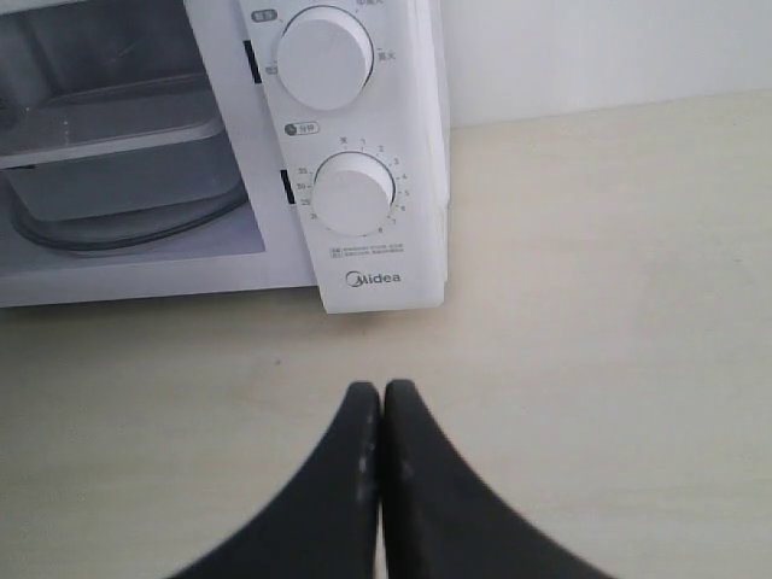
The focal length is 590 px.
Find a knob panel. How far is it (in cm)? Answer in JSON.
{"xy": [350, 193], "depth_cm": 32.6}
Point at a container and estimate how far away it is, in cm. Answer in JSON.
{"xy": [115, 163], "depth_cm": 47.3}
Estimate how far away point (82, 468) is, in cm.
35.5
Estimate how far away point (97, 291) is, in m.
0.458
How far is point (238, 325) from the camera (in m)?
0.444
